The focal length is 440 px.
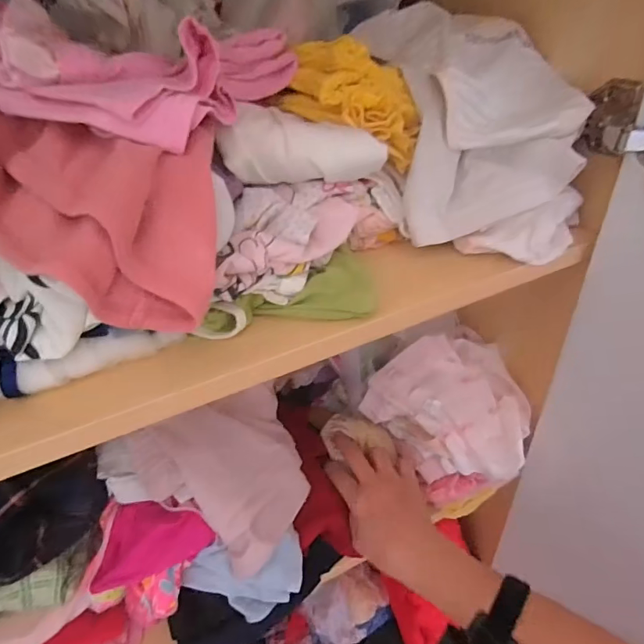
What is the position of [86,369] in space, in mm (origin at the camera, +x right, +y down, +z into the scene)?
(-147, 29, 276)

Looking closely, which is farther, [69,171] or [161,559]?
[161,559]

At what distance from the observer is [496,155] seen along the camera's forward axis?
0.353 m

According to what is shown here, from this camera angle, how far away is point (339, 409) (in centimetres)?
62.5

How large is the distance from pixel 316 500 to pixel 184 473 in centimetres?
17.2

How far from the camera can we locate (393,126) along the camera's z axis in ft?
1.085

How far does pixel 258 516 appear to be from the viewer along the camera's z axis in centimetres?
41.8

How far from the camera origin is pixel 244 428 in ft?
1.490

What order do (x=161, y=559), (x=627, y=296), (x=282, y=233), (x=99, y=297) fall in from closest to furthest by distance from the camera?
(x=99, y=297) → (x=282, y=233) → (x=161, y=559) → (x=627, y=296)

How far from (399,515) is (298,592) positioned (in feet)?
0.411

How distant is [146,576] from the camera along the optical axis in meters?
0.413

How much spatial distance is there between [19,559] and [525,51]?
0.608m

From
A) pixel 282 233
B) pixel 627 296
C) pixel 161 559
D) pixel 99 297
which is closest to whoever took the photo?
pixel 99 297

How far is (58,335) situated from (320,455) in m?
0.365

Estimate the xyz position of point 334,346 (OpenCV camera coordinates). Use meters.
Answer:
(0.008, 0.017, 0.301)

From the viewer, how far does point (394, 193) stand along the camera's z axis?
363 millimetres

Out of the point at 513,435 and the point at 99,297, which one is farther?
the point at 513,435

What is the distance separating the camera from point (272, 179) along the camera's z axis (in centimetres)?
31.8

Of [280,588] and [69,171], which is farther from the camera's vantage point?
[280,588]

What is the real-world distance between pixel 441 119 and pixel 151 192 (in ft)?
0.733

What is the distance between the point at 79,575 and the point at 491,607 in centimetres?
37.7

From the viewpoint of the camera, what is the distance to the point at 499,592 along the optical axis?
37.3cm

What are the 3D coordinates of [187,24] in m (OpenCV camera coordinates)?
(-0.081, -0.180, 0.268)
